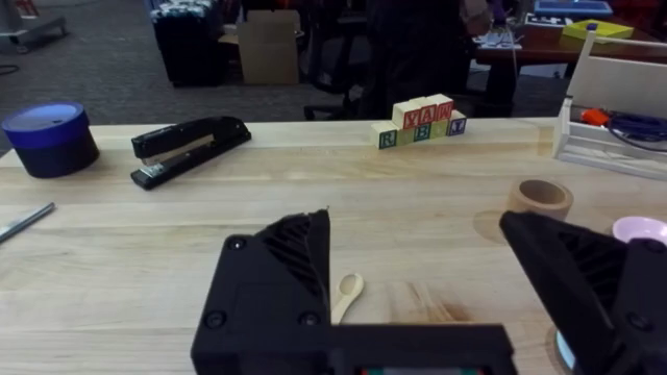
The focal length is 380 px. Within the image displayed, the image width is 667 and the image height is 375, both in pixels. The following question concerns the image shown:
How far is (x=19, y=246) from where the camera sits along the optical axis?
0.42 m

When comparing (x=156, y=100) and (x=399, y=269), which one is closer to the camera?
(x=399, y=269)

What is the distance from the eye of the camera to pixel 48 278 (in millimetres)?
384

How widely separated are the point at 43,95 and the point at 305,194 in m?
3.56

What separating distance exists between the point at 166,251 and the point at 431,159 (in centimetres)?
37.5

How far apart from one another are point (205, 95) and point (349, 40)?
4.845 feet

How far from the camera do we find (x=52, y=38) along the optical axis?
176.42 inches

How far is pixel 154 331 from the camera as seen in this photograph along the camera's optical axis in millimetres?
333

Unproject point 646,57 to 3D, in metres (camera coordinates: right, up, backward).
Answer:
(1.046, 0.442, -1.255)

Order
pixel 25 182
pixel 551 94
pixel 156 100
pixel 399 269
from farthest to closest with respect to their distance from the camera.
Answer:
1. pixel 156 100
2. pixel 551 94
3. pixel 25 182
4. pixel 399 269

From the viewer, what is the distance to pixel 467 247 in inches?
16.19

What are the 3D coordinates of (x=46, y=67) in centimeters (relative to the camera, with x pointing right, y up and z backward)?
(-273.2, 119.4, -364.7)

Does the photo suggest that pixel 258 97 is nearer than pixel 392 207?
No

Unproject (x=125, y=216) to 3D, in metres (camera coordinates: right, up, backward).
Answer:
(-0.250, -0.030, -0.463)

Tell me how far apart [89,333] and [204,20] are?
3040 millimetres

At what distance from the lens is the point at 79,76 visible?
3.42 meters

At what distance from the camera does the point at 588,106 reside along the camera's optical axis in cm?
58.7

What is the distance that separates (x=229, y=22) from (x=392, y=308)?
3719 millimetres

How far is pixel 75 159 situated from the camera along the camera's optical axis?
53.6 cm

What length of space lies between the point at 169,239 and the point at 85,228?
106mm

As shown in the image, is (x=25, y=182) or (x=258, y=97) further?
(x=258, y=97)

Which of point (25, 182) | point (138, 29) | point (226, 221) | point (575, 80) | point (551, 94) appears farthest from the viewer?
point (138, 29)

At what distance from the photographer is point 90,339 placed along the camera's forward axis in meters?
0.33
